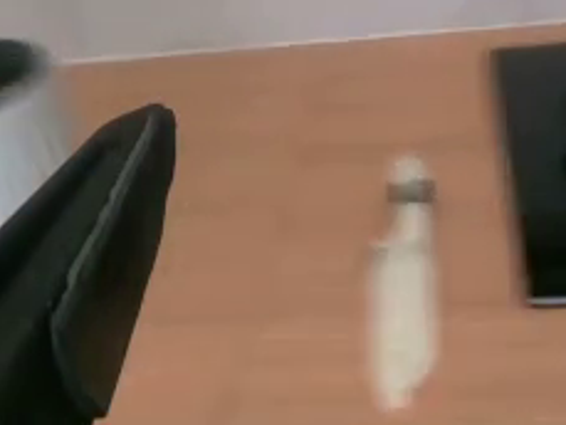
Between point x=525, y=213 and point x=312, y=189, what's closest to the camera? It's point x=525, y=213.
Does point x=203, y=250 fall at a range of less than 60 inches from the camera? Yes
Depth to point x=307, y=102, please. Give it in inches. Roughly 32.1 inches.
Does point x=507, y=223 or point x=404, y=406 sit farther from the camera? Point x=507, y=223 is deeper.
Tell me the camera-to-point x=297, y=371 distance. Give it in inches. About 20.5 inches.
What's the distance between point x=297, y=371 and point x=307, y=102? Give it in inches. 14.3 inches
